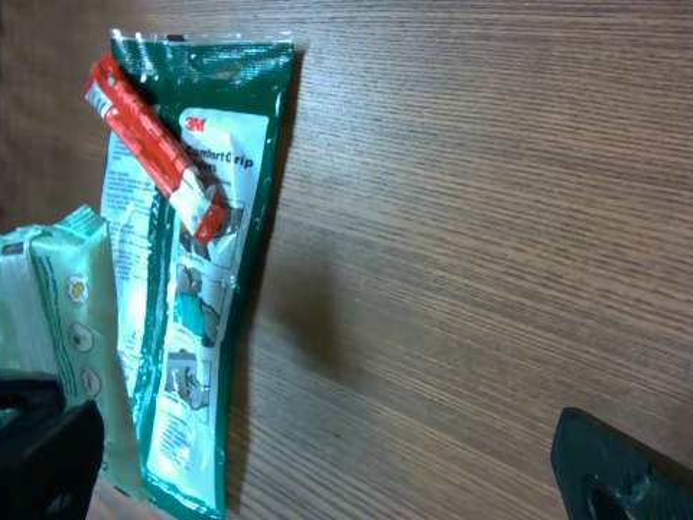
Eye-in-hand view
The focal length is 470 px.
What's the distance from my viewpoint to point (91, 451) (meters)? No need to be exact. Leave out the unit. 0.09
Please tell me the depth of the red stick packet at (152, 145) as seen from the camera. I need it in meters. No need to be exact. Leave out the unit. 0.27
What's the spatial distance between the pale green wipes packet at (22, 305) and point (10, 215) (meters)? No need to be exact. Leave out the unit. 0.26
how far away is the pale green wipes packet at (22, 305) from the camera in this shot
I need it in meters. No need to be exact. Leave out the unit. 0.18
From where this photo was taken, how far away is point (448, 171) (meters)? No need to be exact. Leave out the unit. 0.22
